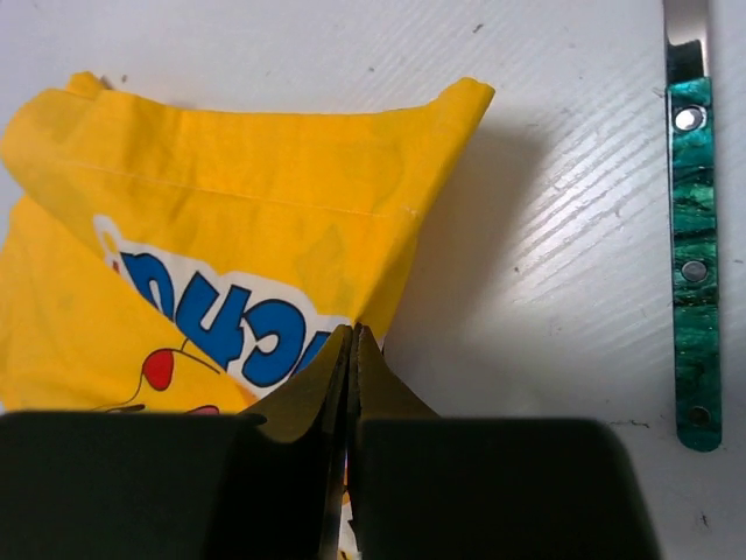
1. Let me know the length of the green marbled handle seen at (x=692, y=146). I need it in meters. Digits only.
0.115
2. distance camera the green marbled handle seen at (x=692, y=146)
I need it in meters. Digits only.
0.138
